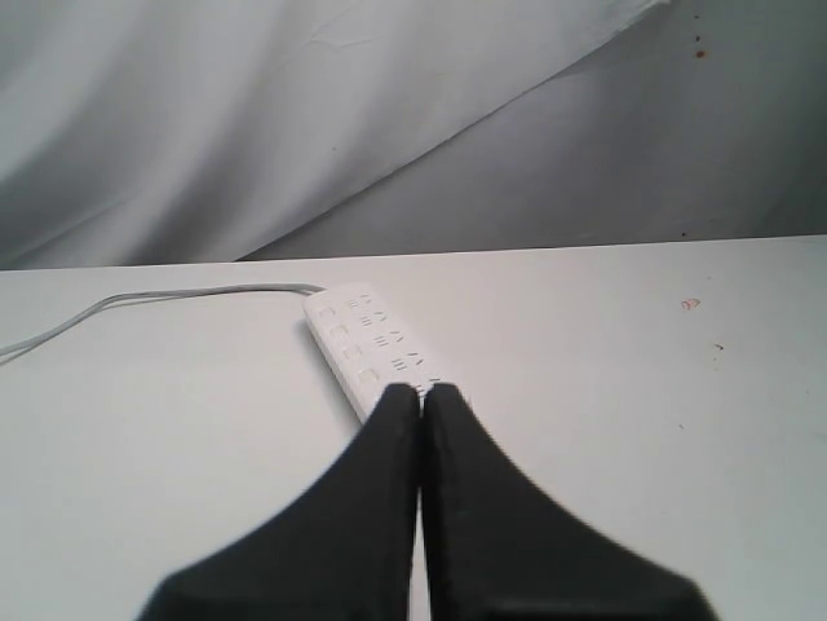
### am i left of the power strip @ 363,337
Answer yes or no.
no

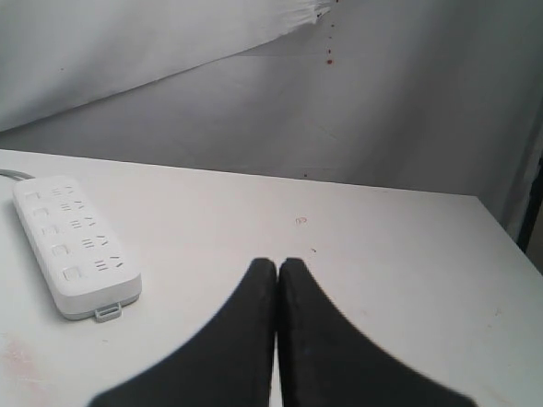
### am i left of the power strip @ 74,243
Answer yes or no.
no

